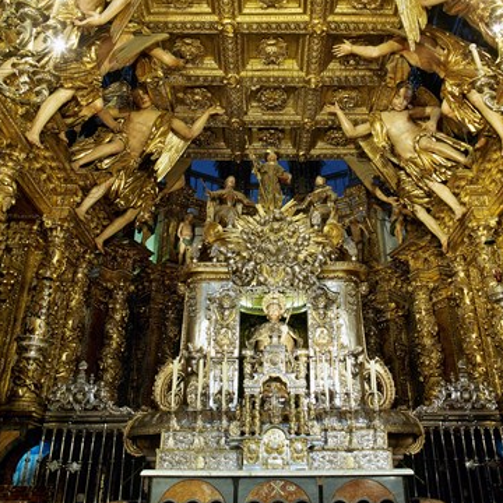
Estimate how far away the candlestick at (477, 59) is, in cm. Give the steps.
Edges: (471, 43), (483, 74)
True size ~ 28.5 cm
Size in pixels = sqrt((483 - 471)**2 + (74 - 43)**2) = 33 px
Focal length ~ 520 px
Depth = focal length * true size / size in pixels = 520 * 28.5 / 33 = 449.1 cm
